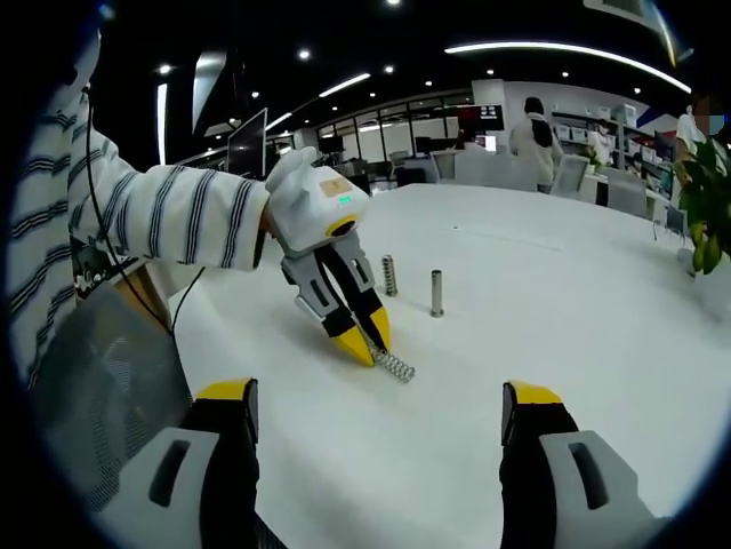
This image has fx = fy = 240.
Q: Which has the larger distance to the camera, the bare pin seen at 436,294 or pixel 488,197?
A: I think pixel 488,197.
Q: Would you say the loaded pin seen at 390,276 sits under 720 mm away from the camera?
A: Yep.
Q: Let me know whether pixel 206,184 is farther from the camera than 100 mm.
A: Yep.
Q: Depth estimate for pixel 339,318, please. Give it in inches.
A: About 8.5 in.
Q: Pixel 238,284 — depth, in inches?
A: 17.8 in from the camera.
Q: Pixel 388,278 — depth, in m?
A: Looks like 0.324 m.
